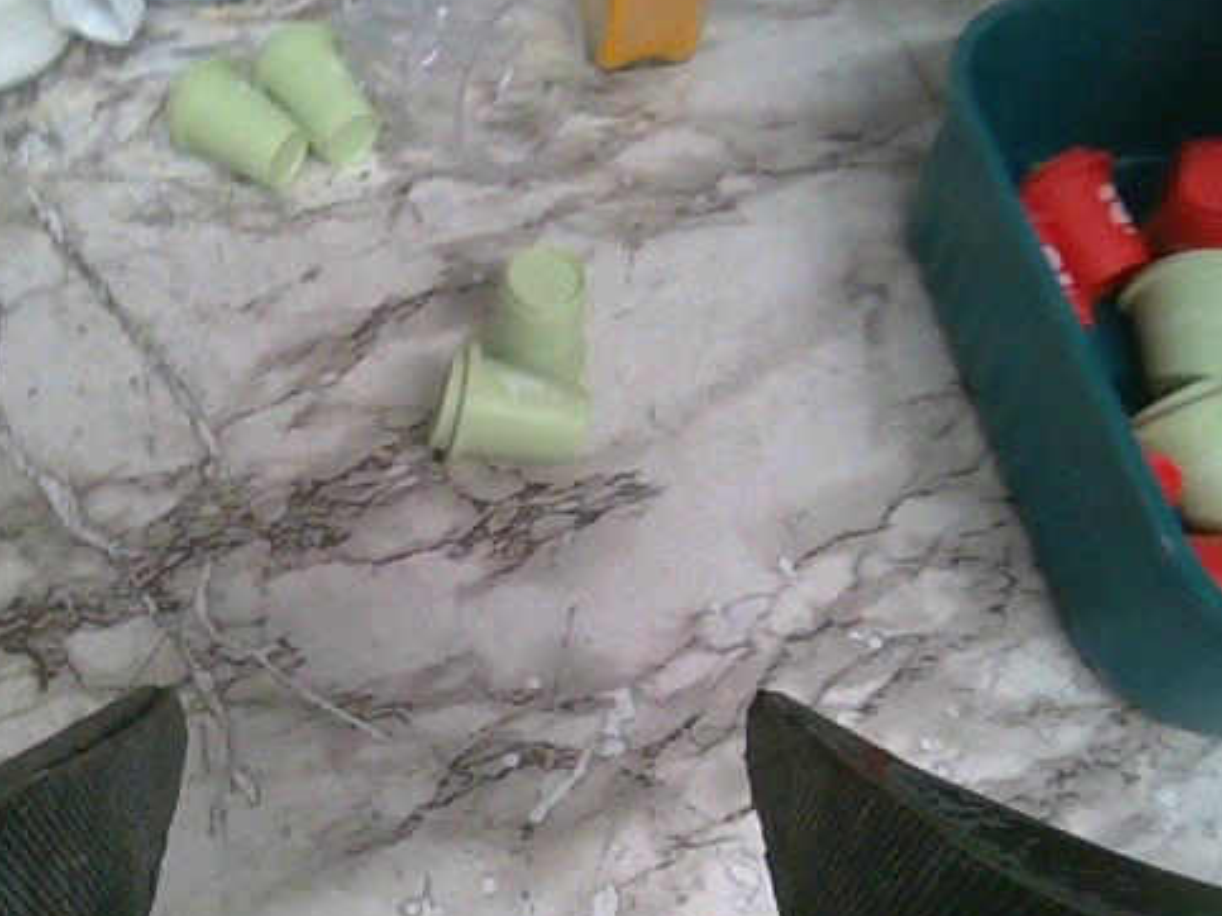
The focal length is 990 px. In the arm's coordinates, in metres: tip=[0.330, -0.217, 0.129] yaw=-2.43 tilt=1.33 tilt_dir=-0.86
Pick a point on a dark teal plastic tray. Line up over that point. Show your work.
Dark teal plastic tray: pixel (1134, 69)
Spot straight below the gripper: (438, 865)
Gap right in the picture ≈ 0.237 m
Gap up in the picture ≈ 0.262 m
Picture right, in the arm's axes = (cos(yaw), sin(yaw)) = (cos(-2.43), sin(-2.43)) = (-0.757, -0.653)
Picture up, in the arm's axes = (-sin(yaw), cos(yaw)) = (0.653, -0.757)
Move = gap right × picture right + gap up × picture up = 0.237 × (-0.757, -0.653) + 0.262 × (0.653, -0.757) = (-0.008, -0.353) m
New position = tip + move = (0.330, -0.217) + (-0.008, -0.353) = (0.322, -0.570) m
Distance to move = √((-0.008)² + (-0.353)²) = 0.353 m
Lined up already (within 0.02 m)? 0.353 ≥ 0.02, so no
